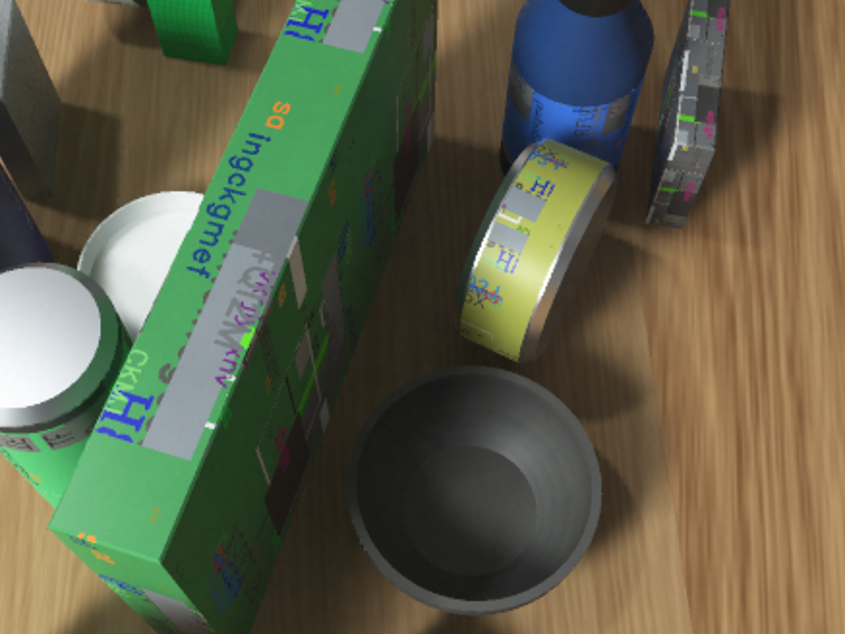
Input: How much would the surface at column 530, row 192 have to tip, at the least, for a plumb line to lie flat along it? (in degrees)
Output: 87°
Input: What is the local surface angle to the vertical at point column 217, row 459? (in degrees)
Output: 0°
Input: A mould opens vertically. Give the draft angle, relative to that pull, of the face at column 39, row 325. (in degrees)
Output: 90°
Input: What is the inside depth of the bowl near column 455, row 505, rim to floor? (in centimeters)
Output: 3.3 centimetres
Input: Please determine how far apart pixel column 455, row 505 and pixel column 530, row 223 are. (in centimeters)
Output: 11.5 centimetres
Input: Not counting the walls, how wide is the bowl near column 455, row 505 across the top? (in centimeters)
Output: 8.5 centimetres
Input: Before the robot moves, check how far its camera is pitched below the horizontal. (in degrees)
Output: 63°
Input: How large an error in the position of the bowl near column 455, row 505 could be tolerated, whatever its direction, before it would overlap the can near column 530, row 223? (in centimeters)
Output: 0.6 centimetres
